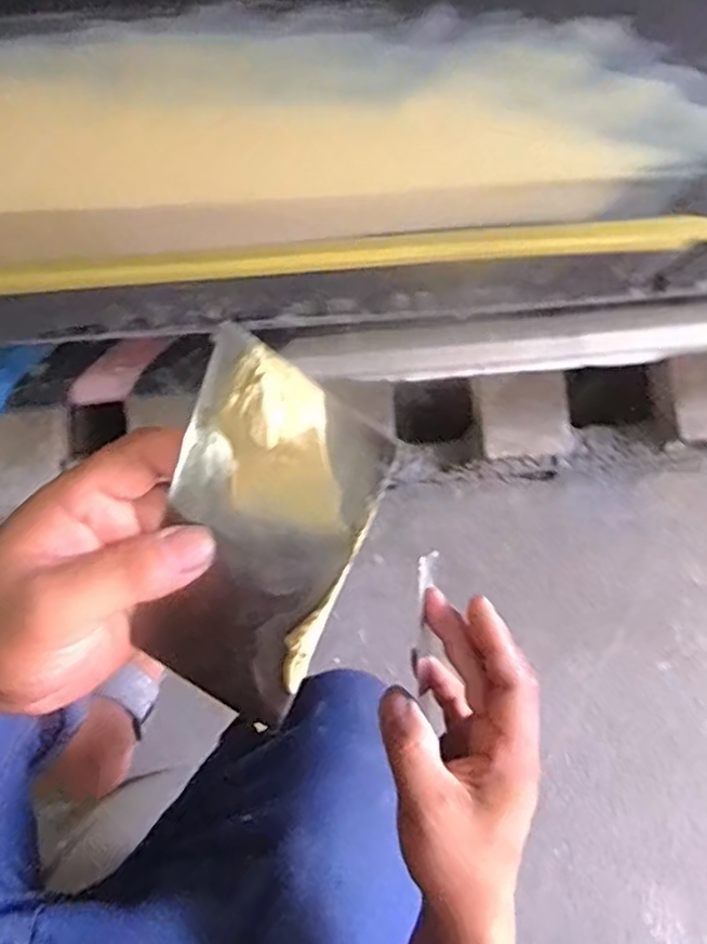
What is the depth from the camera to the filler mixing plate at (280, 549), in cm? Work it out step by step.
Edge pixels: (314, 379), (190, 684)
Actual size across the line of sight ~ 11.6 cm
Size in pixels = sqrt((314 - 190)**2 + (684 - 379)**2) = 329 px
Focal length ~ 690 px
Depth = focal length * actual size / size in pixels = 690 * 11.6 / 329 = 24.3 cm
